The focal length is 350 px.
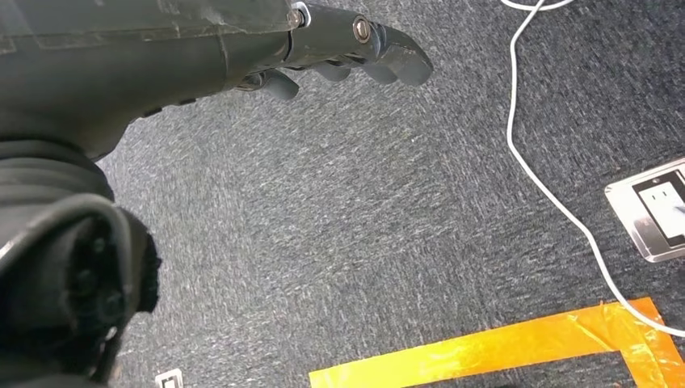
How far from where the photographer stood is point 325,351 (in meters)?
0.673

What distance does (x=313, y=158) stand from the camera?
75.5 cm

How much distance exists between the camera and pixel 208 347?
842 mm

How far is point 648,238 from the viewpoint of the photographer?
1.440ft

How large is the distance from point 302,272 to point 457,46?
525mm

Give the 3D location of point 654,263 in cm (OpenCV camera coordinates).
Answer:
(39.1, 9.1, 43.3)

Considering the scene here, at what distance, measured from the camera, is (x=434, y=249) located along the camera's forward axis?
587 millimetres

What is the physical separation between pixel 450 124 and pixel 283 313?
0.506 m

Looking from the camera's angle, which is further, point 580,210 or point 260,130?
point 260,130

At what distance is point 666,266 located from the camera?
1.400ft

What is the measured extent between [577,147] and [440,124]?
0.687 ft

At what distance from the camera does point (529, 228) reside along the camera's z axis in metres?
0.514

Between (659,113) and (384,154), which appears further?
(384,154)

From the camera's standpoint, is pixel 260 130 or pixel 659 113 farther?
pixel 260 130

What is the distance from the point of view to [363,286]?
0.649m

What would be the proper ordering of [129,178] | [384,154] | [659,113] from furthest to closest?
[129,178]
[384,154]
[659,113]

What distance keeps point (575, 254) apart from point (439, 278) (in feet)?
0.652

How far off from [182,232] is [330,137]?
519 millimetres

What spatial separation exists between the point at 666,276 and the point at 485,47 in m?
0.415

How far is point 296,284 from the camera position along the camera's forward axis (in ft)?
2.399

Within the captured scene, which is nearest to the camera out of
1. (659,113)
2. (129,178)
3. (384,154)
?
(659,113)

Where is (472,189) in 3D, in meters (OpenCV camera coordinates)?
(0.210, -0.003, 0.567)

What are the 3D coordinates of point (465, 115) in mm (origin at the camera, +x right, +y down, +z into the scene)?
(208, -128, 590)
